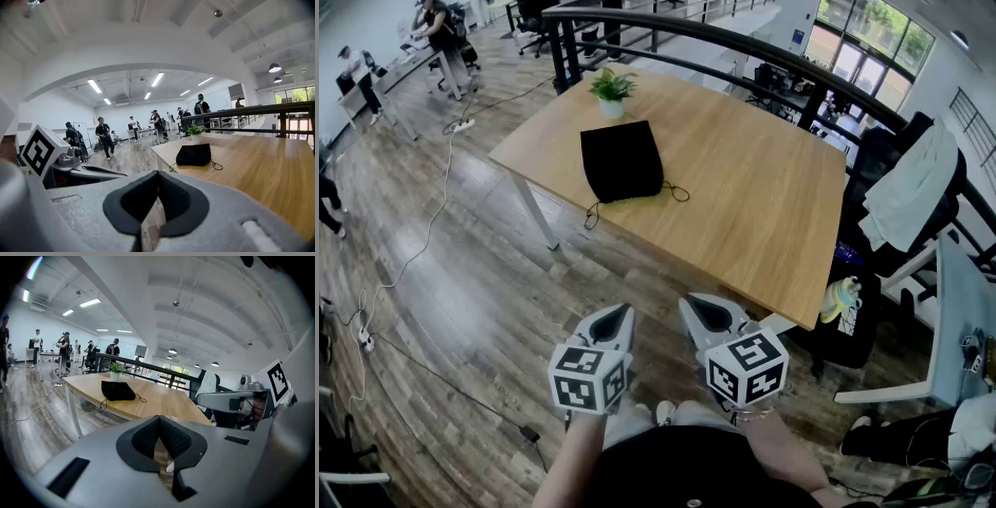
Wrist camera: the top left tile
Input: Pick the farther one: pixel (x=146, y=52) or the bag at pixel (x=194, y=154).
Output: pixel (x=146, y=52)
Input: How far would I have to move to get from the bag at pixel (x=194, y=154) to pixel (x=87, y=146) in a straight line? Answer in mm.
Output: about 5192 millimetres
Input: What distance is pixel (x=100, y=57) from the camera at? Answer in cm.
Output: about 118.3 centimetres
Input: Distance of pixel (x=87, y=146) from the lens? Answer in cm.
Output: about 381.8 centimetres
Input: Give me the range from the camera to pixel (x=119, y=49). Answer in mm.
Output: about 1266 millimetres
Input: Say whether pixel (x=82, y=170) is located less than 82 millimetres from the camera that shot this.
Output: no
